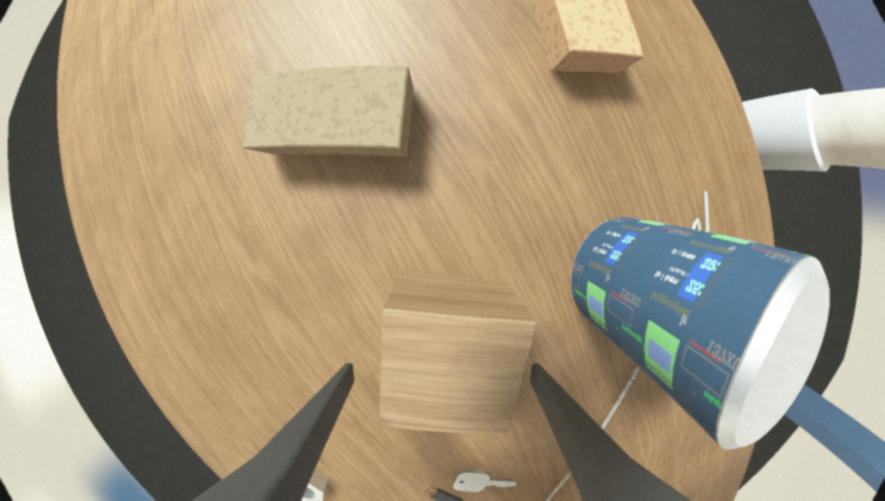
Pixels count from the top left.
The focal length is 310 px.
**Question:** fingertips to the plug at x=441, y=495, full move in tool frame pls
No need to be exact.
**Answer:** left by 0 mm, then down by 149 mm, then forward by 45 mm

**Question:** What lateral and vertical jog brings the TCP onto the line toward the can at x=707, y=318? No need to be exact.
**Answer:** right by 74 mm, then up by 42 mm

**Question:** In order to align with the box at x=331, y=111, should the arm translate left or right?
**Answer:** left

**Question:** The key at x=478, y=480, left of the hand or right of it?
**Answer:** right

